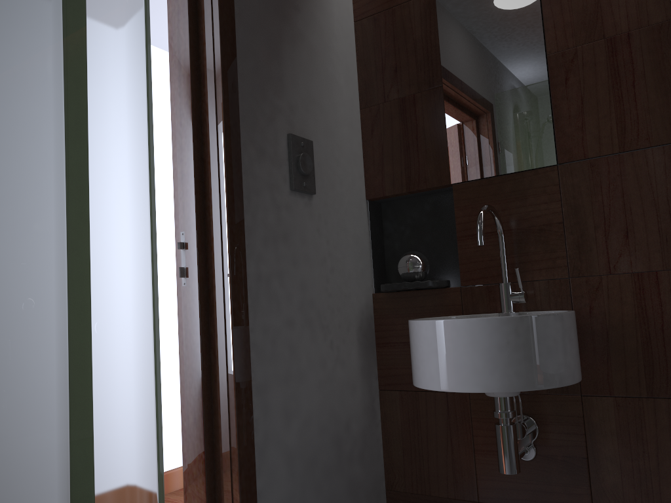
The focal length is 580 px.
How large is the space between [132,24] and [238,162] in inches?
46.1

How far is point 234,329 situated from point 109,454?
1.13 metres

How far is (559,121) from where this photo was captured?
1629 mm

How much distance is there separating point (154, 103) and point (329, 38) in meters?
1.72

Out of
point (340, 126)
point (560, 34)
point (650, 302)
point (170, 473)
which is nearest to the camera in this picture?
point (650, 302)

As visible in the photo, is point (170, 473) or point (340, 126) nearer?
point (340, 126)

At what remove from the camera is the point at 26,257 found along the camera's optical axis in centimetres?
25

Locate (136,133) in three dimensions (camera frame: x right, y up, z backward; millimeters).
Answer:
(-104, 62, -305)

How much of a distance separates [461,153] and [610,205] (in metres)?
0.46

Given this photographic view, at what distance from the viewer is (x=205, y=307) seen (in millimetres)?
1425

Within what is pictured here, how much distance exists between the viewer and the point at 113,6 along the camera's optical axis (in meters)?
0.30

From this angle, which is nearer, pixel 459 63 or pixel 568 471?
pixel 568 471

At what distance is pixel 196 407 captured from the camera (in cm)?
140

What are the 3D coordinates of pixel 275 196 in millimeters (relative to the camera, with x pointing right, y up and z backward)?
(-163, 150, -1578)

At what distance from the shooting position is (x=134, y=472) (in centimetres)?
28

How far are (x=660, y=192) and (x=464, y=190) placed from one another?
0.53m

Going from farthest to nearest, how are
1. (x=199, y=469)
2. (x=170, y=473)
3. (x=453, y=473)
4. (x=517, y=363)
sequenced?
1. (x=170, y=473)
2. (x=453, y=473)
3. (x=199, y=469)
4. (x=517, y=363)

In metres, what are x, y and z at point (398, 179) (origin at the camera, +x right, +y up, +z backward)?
(0.21, 0.24, -1.91)

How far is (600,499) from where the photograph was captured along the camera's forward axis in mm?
1523

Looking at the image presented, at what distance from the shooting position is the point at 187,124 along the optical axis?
1.47 metres

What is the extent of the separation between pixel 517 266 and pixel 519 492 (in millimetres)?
636

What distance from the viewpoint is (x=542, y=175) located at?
1649 mm

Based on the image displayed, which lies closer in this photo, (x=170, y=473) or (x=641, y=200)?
(x=641, y=200)
